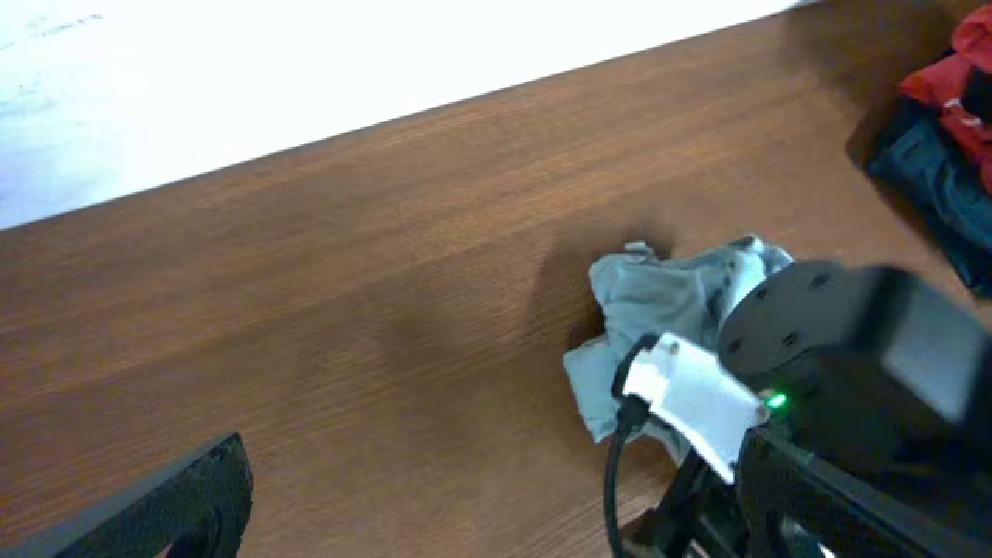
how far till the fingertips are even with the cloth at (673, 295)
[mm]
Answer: 256 mm
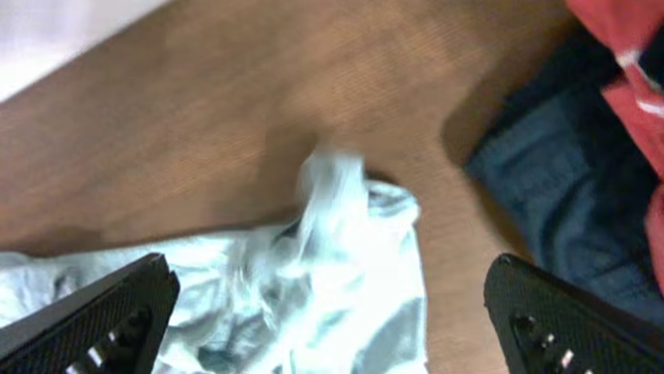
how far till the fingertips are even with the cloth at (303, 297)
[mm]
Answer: 93 mm
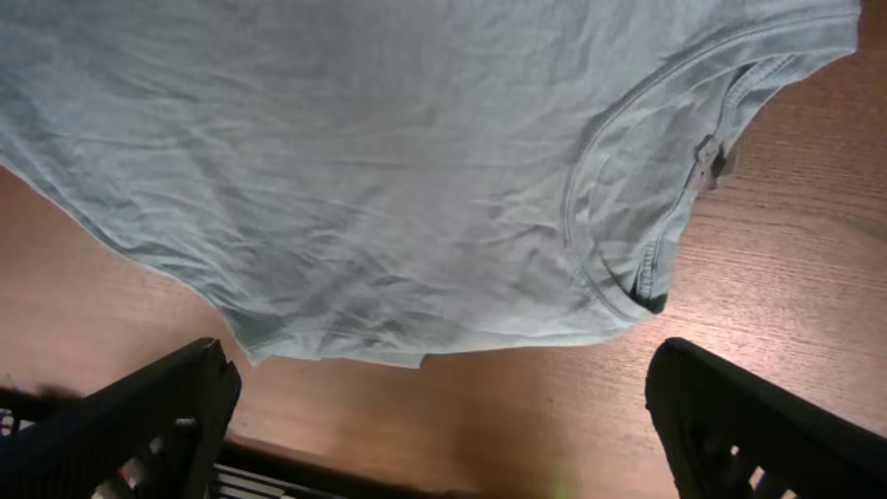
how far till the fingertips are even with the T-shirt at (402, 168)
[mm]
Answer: 226 mm
